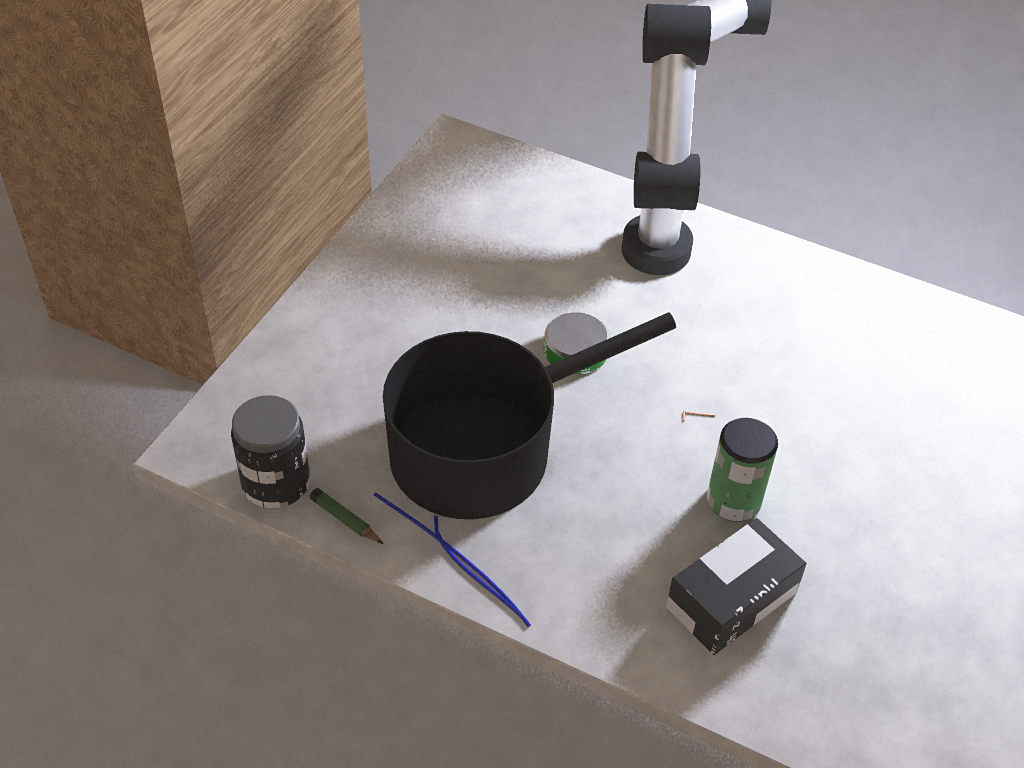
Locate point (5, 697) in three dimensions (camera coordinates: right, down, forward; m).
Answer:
(-0.826, 0.511, 2.244)

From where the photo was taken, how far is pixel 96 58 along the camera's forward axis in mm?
2144

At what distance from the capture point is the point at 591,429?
172.1 centimetres

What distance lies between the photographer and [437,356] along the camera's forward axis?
168.4cm

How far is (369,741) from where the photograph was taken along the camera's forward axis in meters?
2.21

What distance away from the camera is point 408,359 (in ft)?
5.42

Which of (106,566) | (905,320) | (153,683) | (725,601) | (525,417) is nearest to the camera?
(725,601)

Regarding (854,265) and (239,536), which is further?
(239,536)

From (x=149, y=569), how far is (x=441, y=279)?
886 millimetres

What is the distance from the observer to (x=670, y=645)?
1523 millimetres

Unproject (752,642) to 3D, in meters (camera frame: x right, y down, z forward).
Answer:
(0.267, 0.287, 1.528)

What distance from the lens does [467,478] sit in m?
1.56

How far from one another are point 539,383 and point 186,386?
4.026ft

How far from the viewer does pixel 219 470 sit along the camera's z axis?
1664mm

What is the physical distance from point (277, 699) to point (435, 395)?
2.556ft

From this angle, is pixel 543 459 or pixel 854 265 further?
pixel 854 265

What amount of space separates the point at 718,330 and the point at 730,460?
0.33 m
